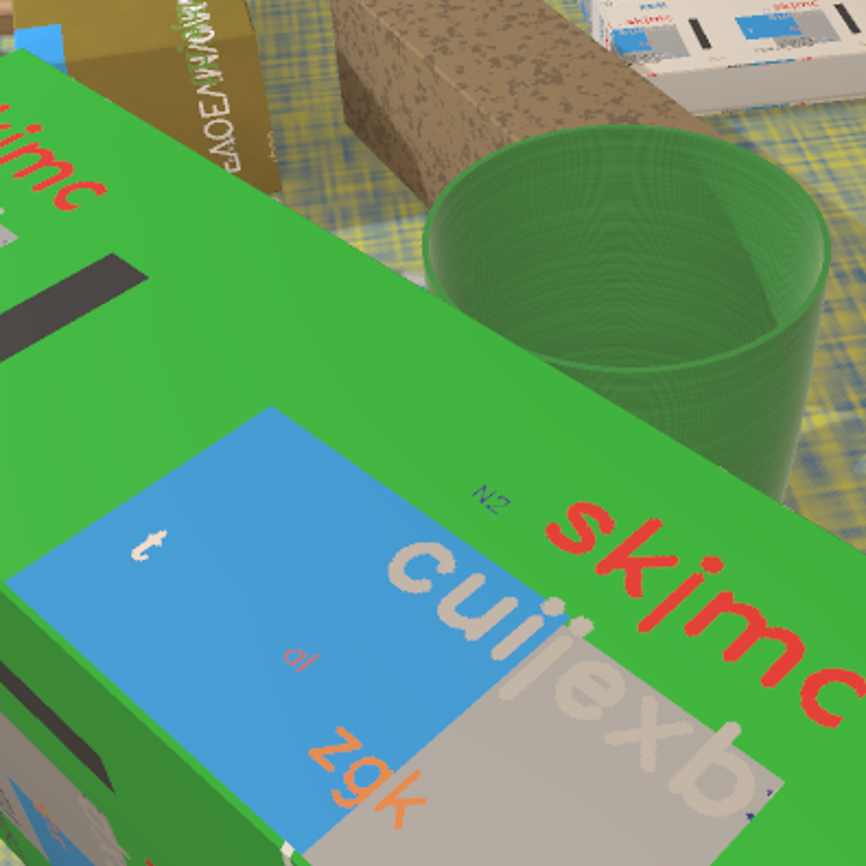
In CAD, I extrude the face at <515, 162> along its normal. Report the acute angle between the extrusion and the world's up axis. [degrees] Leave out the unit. 89
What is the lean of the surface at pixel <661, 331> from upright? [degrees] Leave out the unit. 4
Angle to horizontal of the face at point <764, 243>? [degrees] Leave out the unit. 89
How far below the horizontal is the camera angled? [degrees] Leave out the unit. 44
